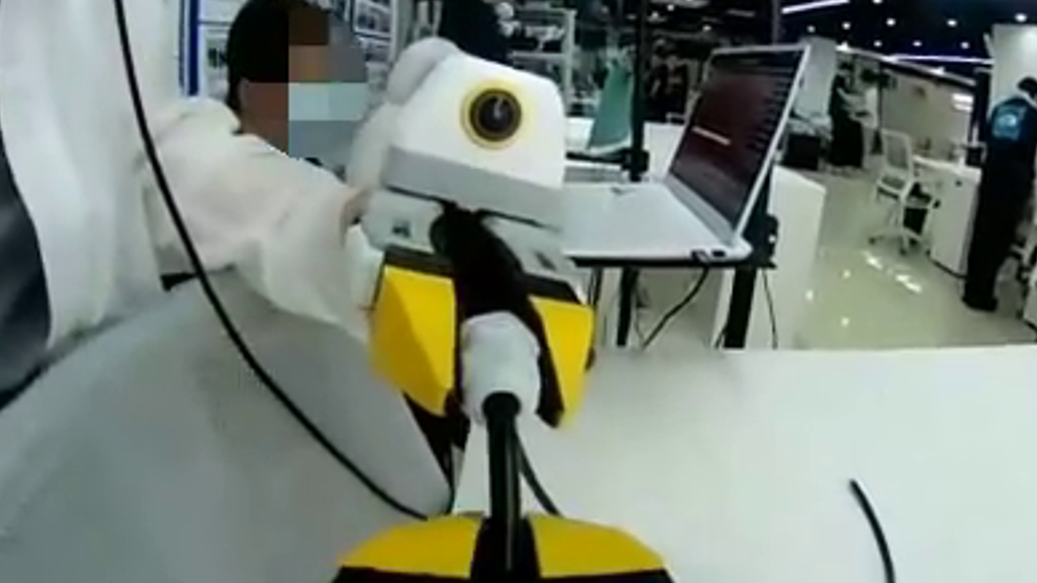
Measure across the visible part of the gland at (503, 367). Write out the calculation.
Actual span ≈ 1.9 cm
Edge pixels: (462, 371), (539, 364)
Apparent span = √((539 − 462)² + (371 − 364)²) = 77 px
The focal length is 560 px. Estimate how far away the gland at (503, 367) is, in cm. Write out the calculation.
Distance from the camera = focal length × actual span ÷ apparent span = 560 × 1.9 ÷ 77 = 13.8 cm
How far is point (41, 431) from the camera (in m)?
0.15
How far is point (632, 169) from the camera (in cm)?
147.7
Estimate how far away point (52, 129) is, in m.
0.17
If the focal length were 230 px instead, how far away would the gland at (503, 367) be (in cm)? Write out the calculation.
Distance from the camera = focal length × actual span ÷ apparent span = 230 × 1.9 ÷ 77 = 5.7 cm
